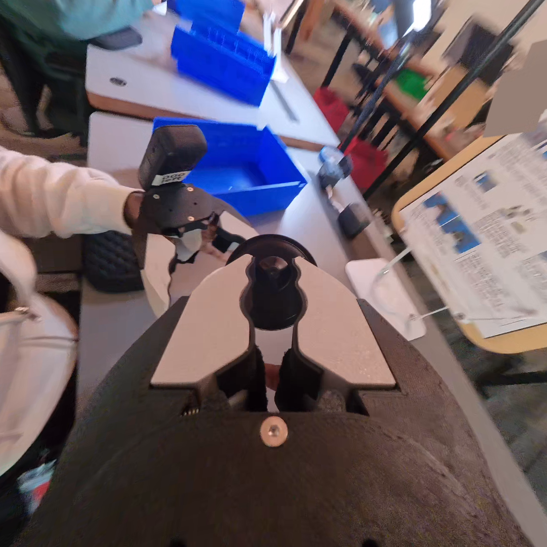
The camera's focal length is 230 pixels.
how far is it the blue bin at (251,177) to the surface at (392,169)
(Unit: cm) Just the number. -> 133.4
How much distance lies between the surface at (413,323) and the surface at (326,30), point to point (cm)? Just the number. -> 659.7
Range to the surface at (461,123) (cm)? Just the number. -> 153.7
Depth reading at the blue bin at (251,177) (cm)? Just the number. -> 63.5
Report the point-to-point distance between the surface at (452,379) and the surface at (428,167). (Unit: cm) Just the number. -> 157.3
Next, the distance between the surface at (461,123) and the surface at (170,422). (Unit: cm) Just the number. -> 221.9
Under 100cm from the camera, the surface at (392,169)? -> no
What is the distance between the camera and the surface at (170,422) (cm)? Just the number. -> 5.2
